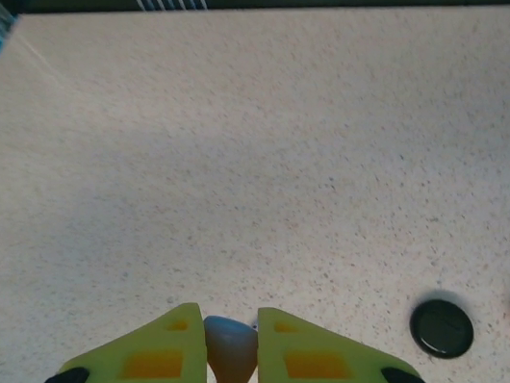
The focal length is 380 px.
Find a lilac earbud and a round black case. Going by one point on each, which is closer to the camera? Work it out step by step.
Lilac earbud: at (231, 349), depth ≈ 8.8 cm
Round black case: at (443, 329), depth ≈ 31.8 cm
Comparison: 8.8 < 31.8
Closer to the camera: lilac earbud
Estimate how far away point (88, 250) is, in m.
0.458
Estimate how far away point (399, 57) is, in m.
0.455
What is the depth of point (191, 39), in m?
0.555
